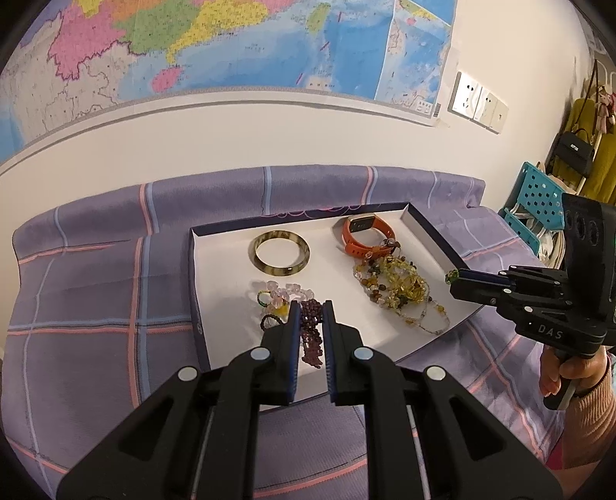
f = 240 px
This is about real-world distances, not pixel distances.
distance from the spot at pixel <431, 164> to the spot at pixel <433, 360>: 38.6 centimeters
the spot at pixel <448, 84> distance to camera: 29.1 centimeters
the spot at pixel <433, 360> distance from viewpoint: 18.8 centimeters
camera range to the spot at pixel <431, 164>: 41.7 centimeters
